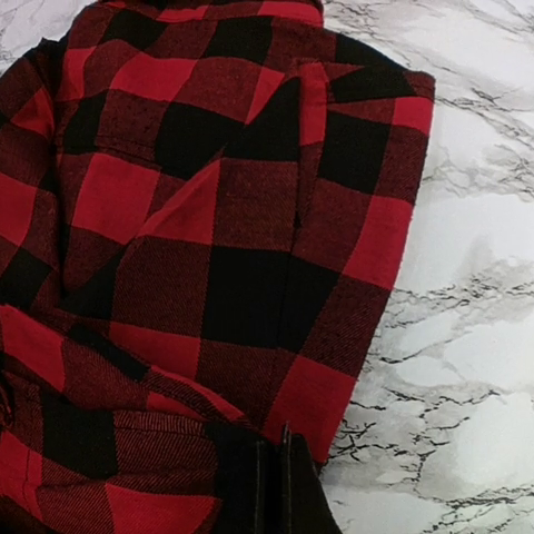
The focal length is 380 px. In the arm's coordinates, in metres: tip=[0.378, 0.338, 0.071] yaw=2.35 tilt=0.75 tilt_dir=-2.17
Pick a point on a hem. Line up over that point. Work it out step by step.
Hem: at (300, 412)
Spot straight below the gripper: (286, 427)
Error right in the image ≈ 0.006 m
Error up in the image ≈ 0.008 m
Image right, in the arm's axes = (cos(yaw), sin(yaw)) = (cos(2.35), sin(2.35)) = (-0.703, 0.711)
Image up, in the arm's axes = (-sin(yaw), cos(yaw)) = (-0.711, -0.703)
Move = error right · image right + error up · image up = 0.006 · (-0.703, 0.711) + 0.008 · (-0.711, -0.703) = (-0.010, -0.001) m
New position = tip + move = (0.378, 0.338) + (-0.010, -0.001) = (0.368, 0.337) m
Distance to move = √((-0.010)² + (-0.001)²) = 0.010 m
Lined up before moving (within 0.02 m)? 0.010 < 0.02, so yes
